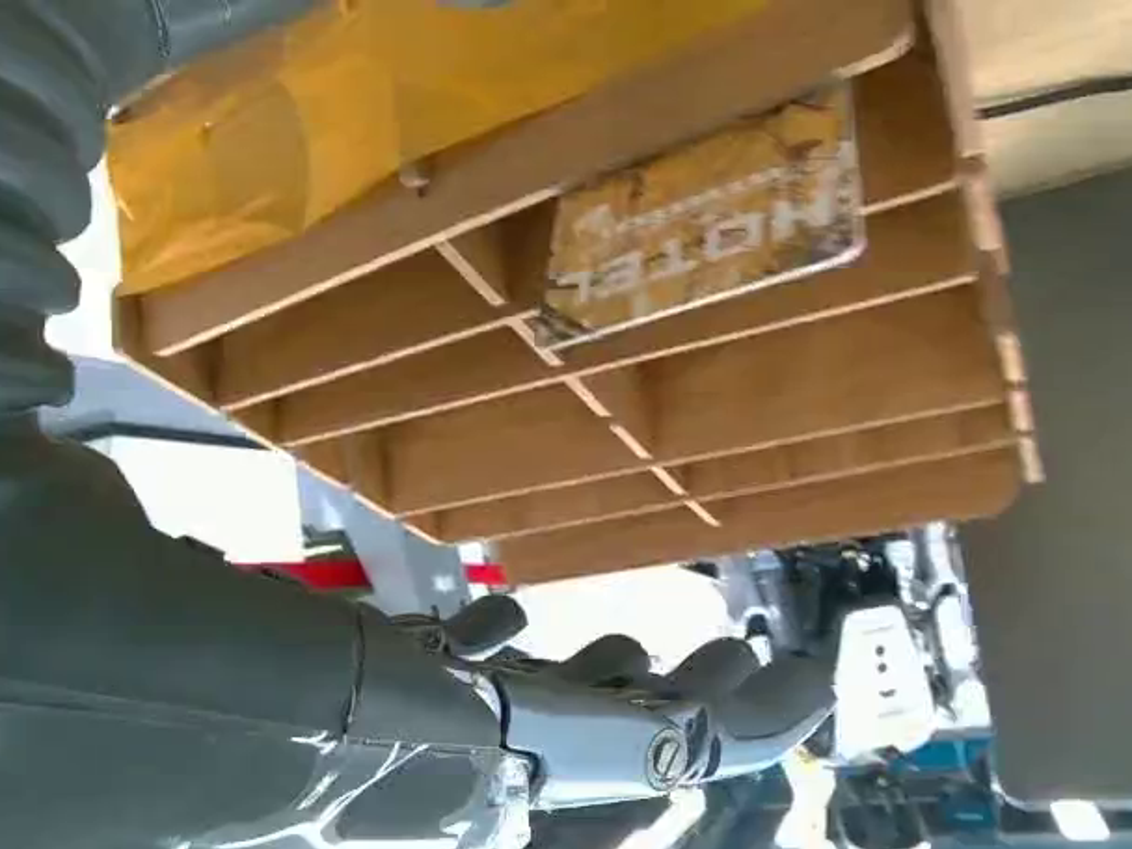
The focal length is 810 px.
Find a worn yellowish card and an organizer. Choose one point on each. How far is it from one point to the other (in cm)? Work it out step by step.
Worn yellowish card: pixel (704, 216), depth ≈ 12.8 cm
Organizer: pixel (648, 391), depth ≈ 24.8 cm
Gap across the image ≈ 1.9 cm
Depth gap = 24.8 − 12.8 = 12.0 cm
Straight-line distance = √(gap across the image² + depth gap²) = √(1.9² + 12.0²) = 12.1 cm
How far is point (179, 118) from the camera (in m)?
0.202
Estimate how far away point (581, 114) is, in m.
0.149
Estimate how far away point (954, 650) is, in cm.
212.7
